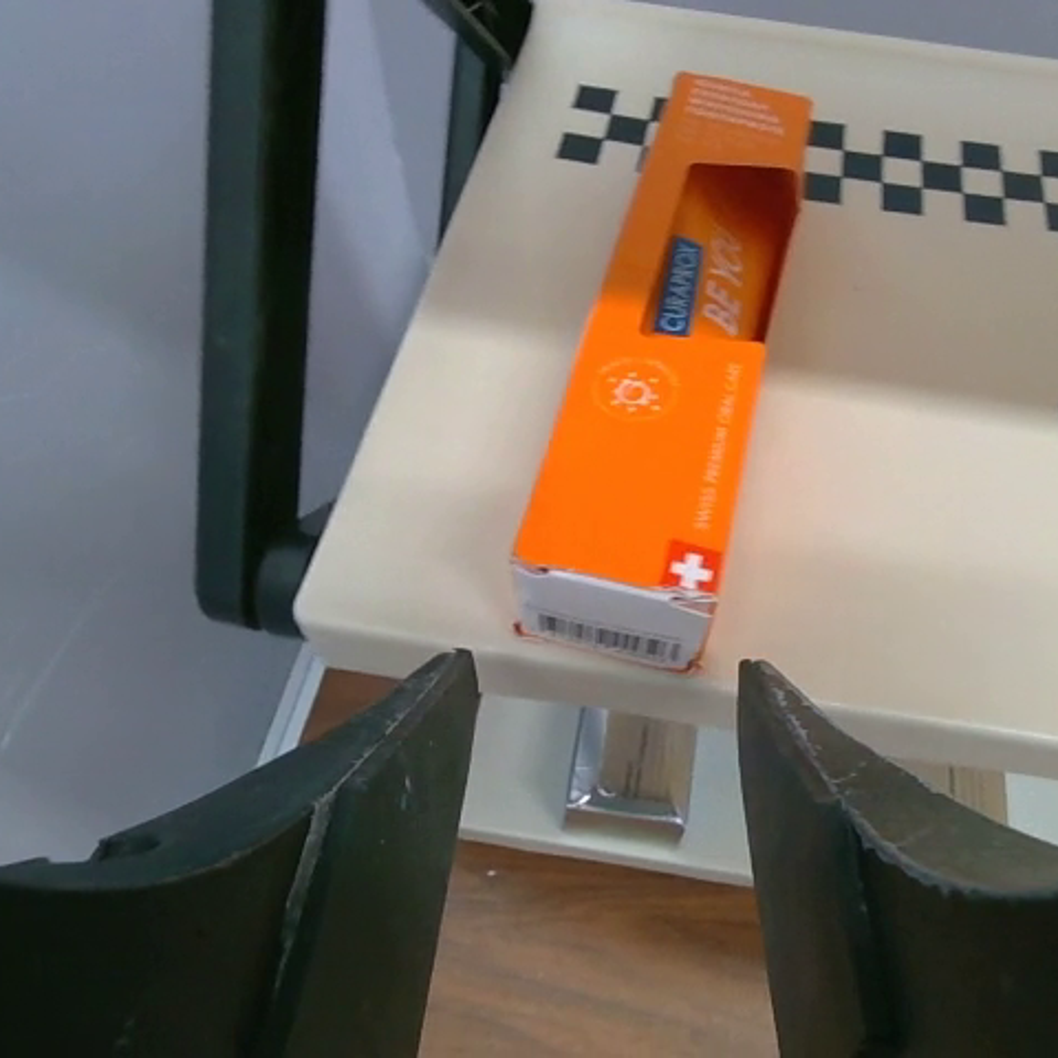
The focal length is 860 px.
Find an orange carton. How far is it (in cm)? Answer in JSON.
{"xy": [624, 534], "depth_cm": 15.3}
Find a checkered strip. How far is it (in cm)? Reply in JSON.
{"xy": [992, 188], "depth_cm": 25.7}
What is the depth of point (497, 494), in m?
0.192
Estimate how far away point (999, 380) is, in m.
0.219
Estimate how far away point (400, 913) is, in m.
0.102
